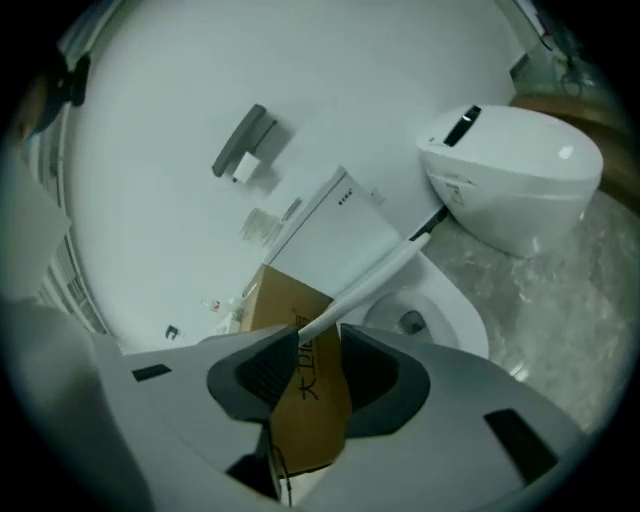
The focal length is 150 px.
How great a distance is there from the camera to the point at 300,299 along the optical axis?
0.724 meters

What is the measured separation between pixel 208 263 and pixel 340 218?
0.768 metres

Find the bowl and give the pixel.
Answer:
[429,314]

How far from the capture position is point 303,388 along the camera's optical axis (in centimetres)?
39.3

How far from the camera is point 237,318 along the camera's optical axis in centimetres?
63.7

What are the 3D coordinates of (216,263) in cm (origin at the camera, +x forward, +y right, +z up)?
(73.1, -57.3, -5.8)

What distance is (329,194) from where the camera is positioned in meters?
0.359

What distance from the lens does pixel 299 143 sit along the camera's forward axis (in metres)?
0.507

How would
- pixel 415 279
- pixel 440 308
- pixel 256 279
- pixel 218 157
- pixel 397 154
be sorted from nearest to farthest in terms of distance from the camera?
pixel 440 308 → pixel 415 279 → pixel 218 157 → pixel 397 154 → pixel 256 279

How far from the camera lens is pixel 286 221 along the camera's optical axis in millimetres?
429

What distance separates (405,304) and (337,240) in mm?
344

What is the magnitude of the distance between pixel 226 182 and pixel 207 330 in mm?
1278

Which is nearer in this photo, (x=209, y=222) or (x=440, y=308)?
(x=440, y=308)

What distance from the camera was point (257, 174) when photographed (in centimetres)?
54.7

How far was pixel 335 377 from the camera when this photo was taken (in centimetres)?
49.2

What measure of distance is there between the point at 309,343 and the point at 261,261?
1.528 feet

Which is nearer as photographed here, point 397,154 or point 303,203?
point 303,203

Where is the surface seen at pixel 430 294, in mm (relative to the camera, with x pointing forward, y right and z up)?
(298, 253, -96)
